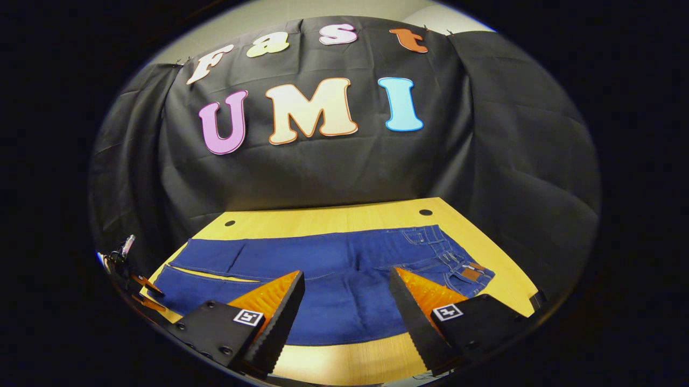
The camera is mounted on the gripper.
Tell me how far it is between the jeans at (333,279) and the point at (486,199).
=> around 762 millimeters
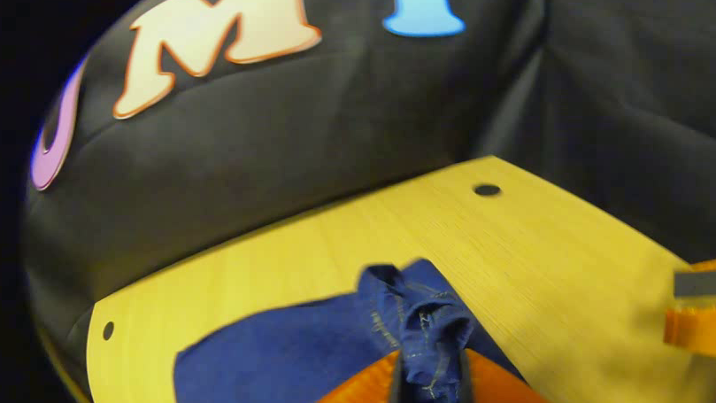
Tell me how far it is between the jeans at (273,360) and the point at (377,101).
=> around 462 millimeters
